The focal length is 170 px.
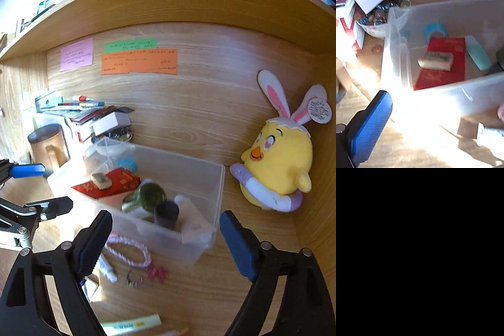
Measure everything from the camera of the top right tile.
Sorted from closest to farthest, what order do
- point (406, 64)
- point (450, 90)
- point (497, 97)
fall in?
point (450, 90), point (497, 97), point (406, 64)

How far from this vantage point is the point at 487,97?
0.176 m

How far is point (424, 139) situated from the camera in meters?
0.204

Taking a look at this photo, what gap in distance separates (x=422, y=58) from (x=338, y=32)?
153mm

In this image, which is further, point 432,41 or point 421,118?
point 432,41

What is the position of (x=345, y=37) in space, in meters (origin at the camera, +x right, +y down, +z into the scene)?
(-0.130, -0.071, 0.271)

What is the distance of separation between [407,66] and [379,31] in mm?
80

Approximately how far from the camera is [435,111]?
0.606ft

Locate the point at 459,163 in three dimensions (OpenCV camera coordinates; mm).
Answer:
(38, 92, 179)

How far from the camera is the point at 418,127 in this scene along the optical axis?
0.704 ft

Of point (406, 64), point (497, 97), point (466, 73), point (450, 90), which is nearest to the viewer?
point (450, 90)

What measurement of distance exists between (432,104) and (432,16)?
0.505 ft

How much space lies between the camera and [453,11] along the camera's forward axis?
253mm

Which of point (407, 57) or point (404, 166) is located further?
point (407, 57)

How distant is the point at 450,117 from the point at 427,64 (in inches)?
2.78

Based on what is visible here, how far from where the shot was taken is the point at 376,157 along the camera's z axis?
198 millimetres

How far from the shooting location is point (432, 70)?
0.692 feet

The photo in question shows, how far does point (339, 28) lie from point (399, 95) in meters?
0.181

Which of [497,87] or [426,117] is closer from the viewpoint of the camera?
[497,87]

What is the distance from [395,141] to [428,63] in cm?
10.6

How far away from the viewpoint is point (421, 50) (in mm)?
291

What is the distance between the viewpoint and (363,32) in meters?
0.324

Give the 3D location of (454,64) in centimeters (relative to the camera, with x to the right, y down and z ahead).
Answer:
(4.3, -2.5, 21.6)
